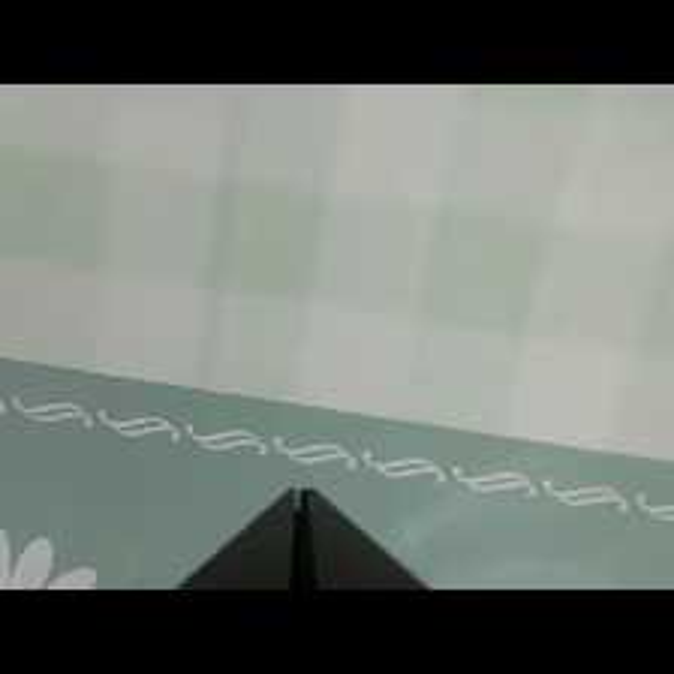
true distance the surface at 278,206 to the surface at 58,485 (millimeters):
151
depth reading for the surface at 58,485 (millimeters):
297
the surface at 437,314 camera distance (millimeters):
267
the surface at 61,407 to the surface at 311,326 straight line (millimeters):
109
